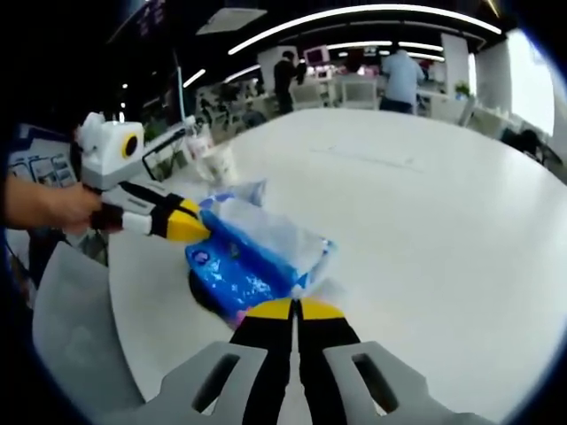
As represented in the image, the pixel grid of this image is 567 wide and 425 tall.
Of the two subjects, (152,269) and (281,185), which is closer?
(152,269)

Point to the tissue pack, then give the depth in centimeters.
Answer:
(252,257), 15.4 centimeters

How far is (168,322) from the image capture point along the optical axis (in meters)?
0.172

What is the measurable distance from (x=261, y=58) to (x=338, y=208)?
5970 mm

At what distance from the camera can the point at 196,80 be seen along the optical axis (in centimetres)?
420.1

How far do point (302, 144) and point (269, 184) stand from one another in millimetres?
212

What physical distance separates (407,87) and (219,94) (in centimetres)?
483.6

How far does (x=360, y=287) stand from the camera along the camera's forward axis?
6.87 inches

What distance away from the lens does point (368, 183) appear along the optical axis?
0.306m

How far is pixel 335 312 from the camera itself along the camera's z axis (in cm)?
8.7

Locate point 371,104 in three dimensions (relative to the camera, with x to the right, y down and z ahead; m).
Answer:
(1.072, -1.486, 2.018)

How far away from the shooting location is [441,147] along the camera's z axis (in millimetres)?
373

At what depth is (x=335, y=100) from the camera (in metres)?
3.039

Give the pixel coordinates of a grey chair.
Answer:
(75,319)

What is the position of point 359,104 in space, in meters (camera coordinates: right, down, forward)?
(0.926, -1.504, 2.116)

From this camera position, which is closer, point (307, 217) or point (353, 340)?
point (353, 340)

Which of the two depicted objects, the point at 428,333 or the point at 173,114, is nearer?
the point at 428,333

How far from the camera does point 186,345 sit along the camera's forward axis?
0.148 metres

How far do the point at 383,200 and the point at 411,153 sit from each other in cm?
21.8
